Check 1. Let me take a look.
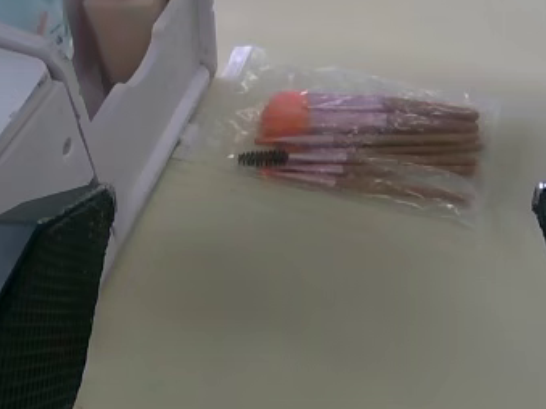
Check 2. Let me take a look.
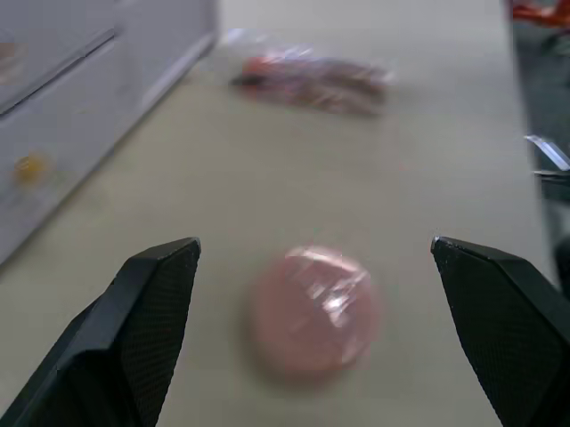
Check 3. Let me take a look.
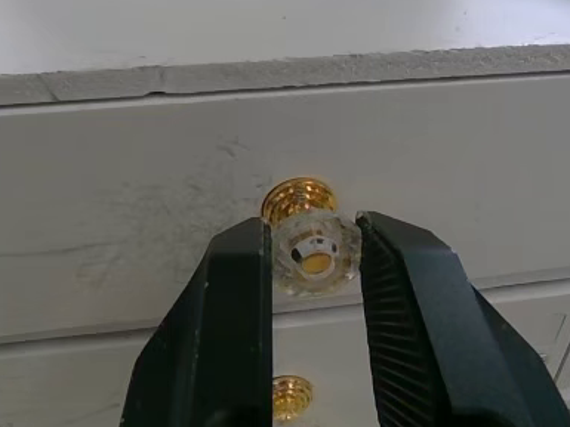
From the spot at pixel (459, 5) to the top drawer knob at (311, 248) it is 6cm.
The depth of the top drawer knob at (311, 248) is 10cm.
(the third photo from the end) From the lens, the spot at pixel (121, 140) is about 26cm away.
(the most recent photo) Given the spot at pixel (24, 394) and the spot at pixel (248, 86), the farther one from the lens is the spot at pixel (24, 394).
